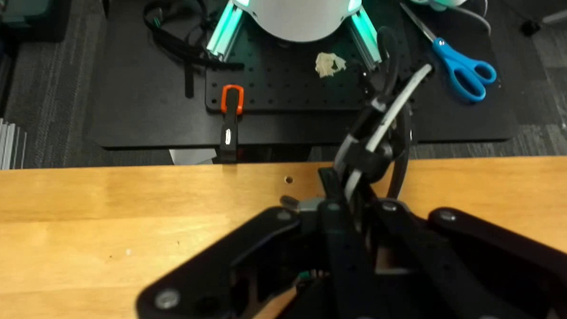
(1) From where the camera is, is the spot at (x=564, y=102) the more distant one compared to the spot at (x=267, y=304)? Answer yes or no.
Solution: Yes
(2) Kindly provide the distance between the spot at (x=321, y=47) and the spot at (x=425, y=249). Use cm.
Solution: 50.7 centimeters
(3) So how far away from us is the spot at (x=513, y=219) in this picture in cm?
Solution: 47.3 centimeters
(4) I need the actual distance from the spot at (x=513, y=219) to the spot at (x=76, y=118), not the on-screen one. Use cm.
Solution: 146.2 centimeters
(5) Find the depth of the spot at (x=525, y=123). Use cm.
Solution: 142.8 centimeters
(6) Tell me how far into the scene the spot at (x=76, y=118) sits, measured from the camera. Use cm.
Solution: 137.0 centimeters
